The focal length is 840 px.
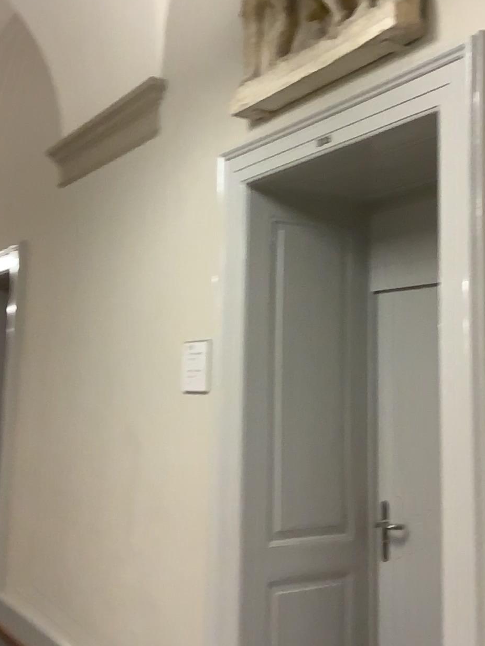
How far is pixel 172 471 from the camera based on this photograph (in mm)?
3613

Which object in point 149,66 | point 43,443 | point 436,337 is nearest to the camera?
point 436,337

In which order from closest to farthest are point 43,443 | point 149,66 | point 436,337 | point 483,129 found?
point 483,129 → point 436,337 → point 149,66 → point 43,443

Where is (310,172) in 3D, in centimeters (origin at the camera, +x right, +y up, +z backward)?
(25, 56, -306)

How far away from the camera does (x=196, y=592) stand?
3405 millimetres

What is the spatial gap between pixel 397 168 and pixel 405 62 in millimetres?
583

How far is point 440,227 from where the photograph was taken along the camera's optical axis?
2283 mm

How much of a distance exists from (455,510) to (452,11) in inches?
54.2

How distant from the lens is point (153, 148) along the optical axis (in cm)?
402

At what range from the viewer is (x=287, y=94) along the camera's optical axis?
297 centimetres

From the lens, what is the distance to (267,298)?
3275 mm

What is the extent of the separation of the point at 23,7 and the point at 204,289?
250 cm

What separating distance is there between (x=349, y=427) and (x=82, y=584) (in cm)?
185

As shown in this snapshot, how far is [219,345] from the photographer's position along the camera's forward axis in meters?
3.27

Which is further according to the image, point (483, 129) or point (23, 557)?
point (23, 557)

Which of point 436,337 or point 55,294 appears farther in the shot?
point 55,294

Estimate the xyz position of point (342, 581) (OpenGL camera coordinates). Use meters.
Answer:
(0.39, -1.01, -3.35)

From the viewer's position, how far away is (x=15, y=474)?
4593 mm

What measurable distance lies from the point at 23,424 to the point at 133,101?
6.03 feet

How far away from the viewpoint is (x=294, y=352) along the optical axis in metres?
3.34

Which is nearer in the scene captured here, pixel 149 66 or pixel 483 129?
pixel 483 129

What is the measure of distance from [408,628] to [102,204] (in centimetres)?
266

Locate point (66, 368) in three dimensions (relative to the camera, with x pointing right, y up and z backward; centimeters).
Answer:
(-98, -25, -471)
